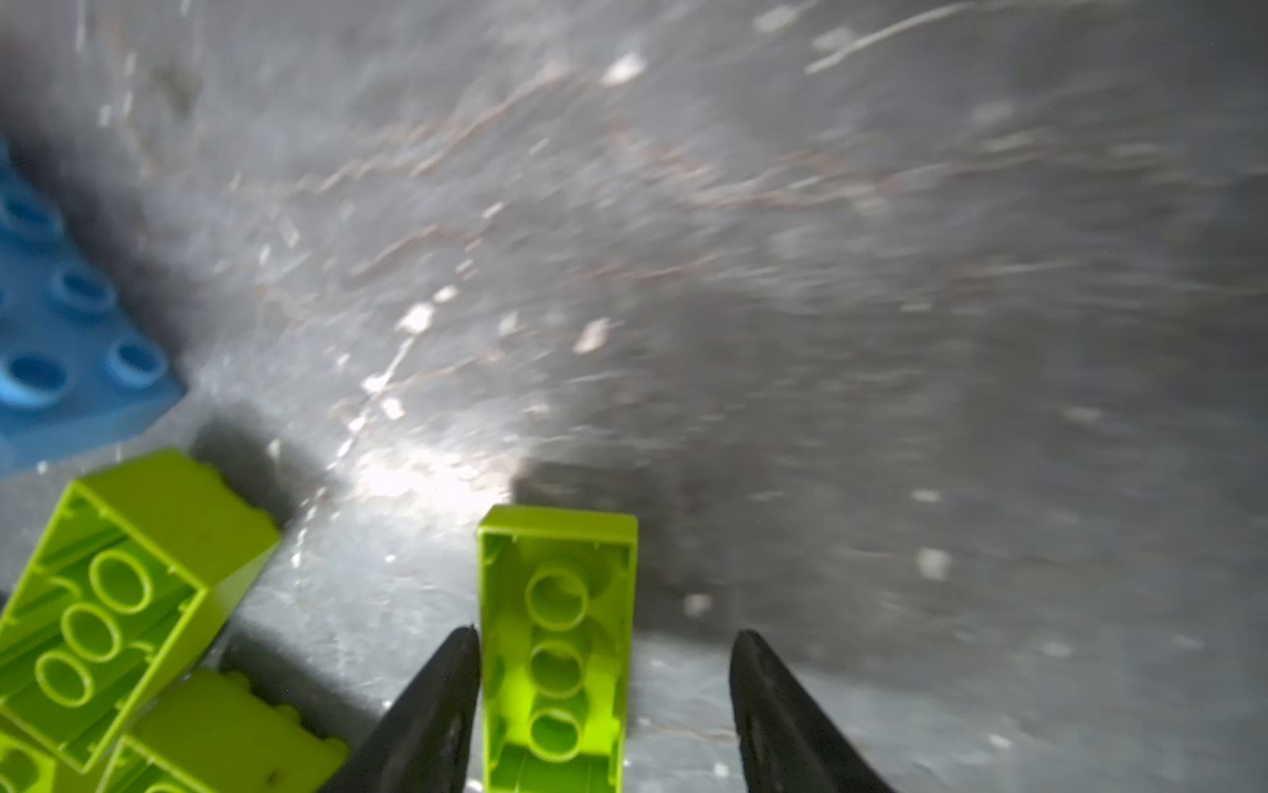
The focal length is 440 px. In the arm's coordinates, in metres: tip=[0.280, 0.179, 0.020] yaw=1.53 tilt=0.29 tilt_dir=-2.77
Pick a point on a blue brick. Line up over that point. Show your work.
Blue brick: pixel (90, 386)
Spot straight below the gripper: (601, 650)
Offset right in the image ≈ -0.099 m
Offset up in the image ≈ 0.054 m
Image right, in the arm's axes = (cos(yaw), sin(yaw)) = (cos(1.53), sin(1.53)) = (0.041, 0.999)
Image up, in the arm's axes = (-sin(yaw), cos(yaw)) = (-0.999, 0.041)
Move = offset right × image right + offset up × image up = -0.099 × (0.041, 0.999) + 0.054 × (-0.999, 0.041) = (-0.058, -0.097) m
Target = tip + move = (0.280, 0.179) + (-0.058, -0.097) = (0.222, 0.082) m
Length of the move = √((-0.058)² + (-0.097)²) = 0.113 m
Lined up before the move (within 0.02 m)? 0.113 ≥ 0.02, so no
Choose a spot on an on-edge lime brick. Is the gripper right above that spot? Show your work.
On-edge lime brick: pixel (213, 741)
Spot straight below the gripper: (601, 650)
Offset right in the image ≈ -0.092 m
Offset up in the image ≈ -0.027 m
Image right, in the arm's axes = (cos(yaw), sin(yaw)) = (cos(1.53), sin(1.53)) = (0.041, 0.999)
Image up, in the arm's axes = (-sin(yaw), cos(yaw)) = (-0.999, 0.041)
Move = offset right × image right + offset up × image up = -0.092 × (0.041, 0.999) + (-0.027) × (-0.999, 0.041) = (0.023, -0.093) m
Target = tip + move = (0.280, 0.179) + (0.023, -0.093) = (0.303, 0.086) m
Length of the move = √(0.023² + (-0.093)²) = 0.096 m
Lined up (within 0.02 m)? 0.096 ≥ 0.02, so no
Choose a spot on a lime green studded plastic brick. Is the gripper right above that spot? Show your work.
Lime green studded plastic brick: pixel (557, 557)
Spot straight below the gripper: (601, 650)
Offset right in the image ≈ -0.010 m
Offset up in the image ≈ 0.021 m
Image right, in the arm's axes = (cos(yaw), sin(yaw)) = (cos(1.53), sin(1.53)) = (0.041, 0.999)
Image up, in the arm's axes = (-sin(yaw), cos(yaw)) = (-0.999, 0.041)
Move = offset right × image right + offset up × image up = -0.010 × (0.041, 0.999) + 0.021 × (-0.999, 0.041) = (-0.021, -0.009) m
Target = tip + move = (0.280, 0.179) + (-0.021, -0.009) = (0.259, 0.170) m
Length of the move = √((-0.021)² + (-0.009)²) = 0.023 m
Lined up (within 0.02 m)? 0.023 ≥ 0.02, so no
